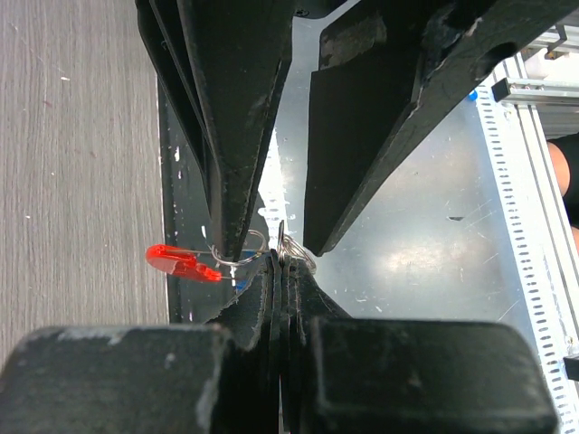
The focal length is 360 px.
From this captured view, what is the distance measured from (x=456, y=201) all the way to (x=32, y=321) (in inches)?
20.45

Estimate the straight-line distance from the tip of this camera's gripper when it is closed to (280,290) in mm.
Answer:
50

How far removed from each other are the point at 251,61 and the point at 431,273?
452 millimetres

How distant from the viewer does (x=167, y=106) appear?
41.3 centimetres

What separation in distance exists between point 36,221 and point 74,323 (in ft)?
0.352

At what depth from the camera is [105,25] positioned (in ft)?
1.357

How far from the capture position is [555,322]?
19.78 inches

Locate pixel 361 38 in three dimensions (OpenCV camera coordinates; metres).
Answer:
(0.018, -0.047, 0.092)

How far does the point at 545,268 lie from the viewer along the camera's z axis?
1.702 feet

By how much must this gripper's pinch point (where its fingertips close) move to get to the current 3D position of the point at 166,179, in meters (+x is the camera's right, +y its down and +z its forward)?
(-0.135, -0.062, 0.244)

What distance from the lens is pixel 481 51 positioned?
0.235 ft

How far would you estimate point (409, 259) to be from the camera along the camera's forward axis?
0.455 metres

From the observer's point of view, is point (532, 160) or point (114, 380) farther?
point (532, 160)

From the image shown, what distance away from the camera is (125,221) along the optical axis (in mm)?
372

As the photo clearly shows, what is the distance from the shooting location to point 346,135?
10.2 cm

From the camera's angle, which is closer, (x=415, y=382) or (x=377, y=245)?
(x=415, y=382)

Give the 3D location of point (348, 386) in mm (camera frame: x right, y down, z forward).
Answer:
(5, 15, 31)

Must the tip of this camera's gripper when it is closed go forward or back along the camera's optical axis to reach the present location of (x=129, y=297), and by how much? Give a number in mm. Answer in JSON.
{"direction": "forward", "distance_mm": 208}

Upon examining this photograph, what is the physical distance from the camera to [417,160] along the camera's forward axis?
494 mm

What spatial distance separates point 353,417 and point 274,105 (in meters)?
0.060

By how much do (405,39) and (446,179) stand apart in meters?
0.468

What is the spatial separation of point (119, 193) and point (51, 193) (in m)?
0.065

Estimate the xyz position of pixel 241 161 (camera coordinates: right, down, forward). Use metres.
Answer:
(-0.011, -0.013, 0.083)

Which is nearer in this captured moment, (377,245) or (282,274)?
(282,274)

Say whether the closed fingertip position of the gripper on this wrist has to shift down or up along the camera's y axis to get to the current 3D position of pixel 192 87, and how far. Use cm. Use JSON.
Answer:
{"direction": "up", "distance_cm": 5.3}

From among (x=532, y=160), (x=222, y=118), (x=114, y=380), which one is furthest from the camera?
(x=532, y=160)

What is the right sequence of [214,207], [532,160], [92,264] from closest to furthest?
1. [214,207]
2. [92,264]
3. [532,160]
